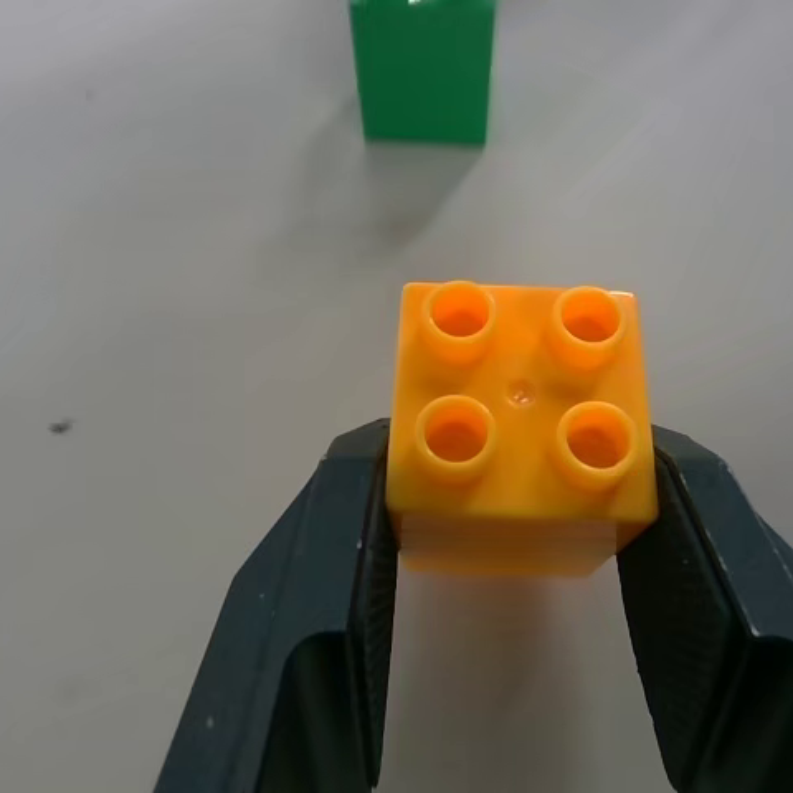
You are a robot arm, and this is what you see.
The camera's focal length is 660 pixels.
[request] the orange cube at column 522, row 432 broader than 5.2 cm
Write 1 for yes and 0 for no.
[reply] 0
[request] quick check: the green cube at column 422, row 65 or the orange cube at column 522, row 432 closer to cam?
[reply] The orange cube.
